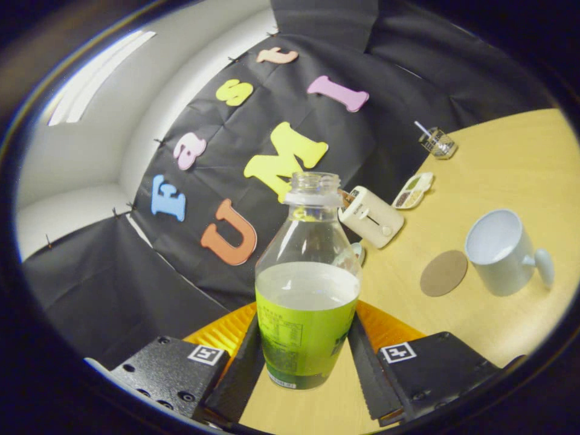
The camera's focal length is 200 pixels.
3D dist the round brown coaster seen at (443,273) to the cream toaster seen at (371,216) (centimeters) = 28.0
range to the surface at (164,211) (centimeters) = 102.9
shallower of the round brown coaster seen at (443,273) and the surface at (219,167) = round brown coaster seen at (443,273)
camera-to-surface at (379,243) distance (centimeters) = 52.6
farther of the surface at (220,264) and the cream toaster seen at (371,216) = surface at (220,264)
